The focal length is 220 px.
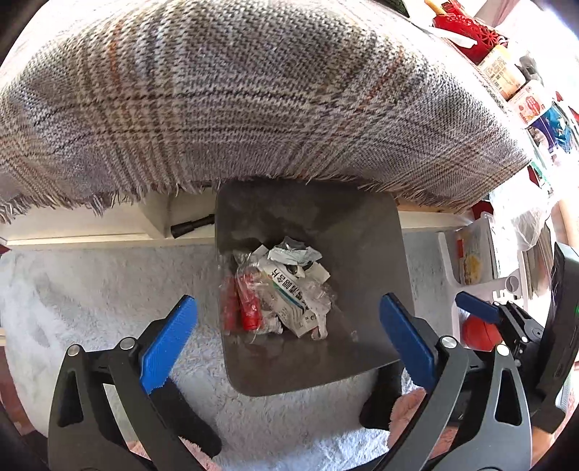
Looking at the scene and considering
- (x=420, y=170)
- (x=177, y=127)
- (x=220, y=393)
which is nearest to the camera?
(x=177, y=127)

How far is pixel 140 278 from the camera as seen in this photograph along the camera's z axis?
0.340 meters

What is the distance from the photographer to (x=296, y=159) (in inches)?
6.15

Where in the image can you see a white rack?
(481, 261)

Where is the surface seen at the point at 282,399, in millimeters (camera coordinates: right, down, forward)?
(-15, 313, 337)

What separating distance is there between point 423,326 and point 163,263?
1.334 feet

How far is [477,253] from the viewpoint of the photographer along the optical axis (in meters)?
0.464

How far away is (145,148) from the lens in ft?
0.342

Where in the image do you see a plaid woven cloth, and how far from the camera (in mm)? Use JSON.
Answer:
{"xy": [235, 94], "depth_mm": 86}

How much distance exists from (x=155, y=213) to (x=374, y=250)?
0.948 feet

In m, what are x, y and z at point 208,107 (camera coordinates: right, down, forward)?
(-0.039, -0.060, 0.089)

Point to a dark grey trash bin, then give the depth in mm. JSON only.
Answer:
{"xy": [366, 254], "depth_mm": 207}

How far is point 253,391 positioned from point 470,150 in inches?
10.68

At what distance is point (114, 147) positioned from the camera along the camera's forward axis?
0.305ft

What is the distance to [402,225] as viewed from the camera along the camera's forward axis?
46.8cm

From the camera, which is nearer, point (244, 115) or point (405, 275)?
point (244, 115)

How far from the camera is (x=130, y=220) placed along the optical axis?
25.7 cm

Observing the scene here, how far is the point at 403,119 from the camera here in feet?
0.363

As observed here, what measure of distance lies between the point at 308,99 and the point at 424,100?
0.068 m

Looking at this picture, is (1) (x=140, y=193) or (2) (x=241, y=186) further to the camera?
(2) (x=241, y=186)
